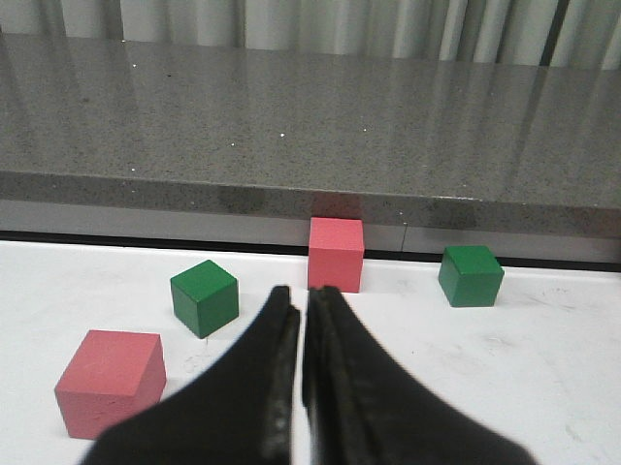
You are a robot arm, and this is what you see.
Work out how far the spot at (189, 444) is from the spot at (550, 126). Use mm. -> 810
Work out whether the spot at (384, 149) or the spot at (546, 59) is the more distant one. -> spot at (546, 59)
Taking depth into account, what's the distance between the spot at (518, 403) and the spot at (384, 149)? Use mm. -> 345
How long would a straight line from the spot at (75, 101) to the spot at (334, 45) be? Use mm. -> 573
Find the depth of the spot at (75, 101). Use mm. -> 741
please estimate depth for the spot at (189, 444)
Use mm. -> 55
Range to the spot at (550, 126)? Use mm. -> 749
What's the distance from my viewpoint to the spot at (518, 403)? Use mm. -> 425
